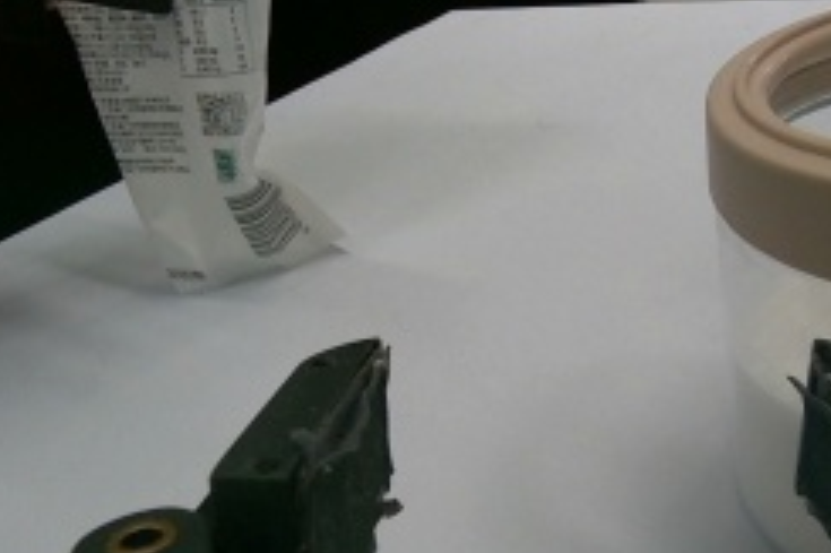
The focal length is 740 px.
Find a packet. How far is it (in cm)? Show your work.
Location: (174, 69)
Endpoints: (173, 9), (272, 269)
Span in the image = √((272 - 173)² + (269 - 9)²) = 278 px
Physical span ≈ 9.9 cm
Distance = focal length × physical span / span in the image = 740 × 9.9 / 278 = 26.4 cm
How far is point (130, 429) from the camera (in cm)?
24.4
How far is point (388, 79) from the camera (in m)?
0.486
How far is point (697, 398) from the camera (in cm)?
20.0
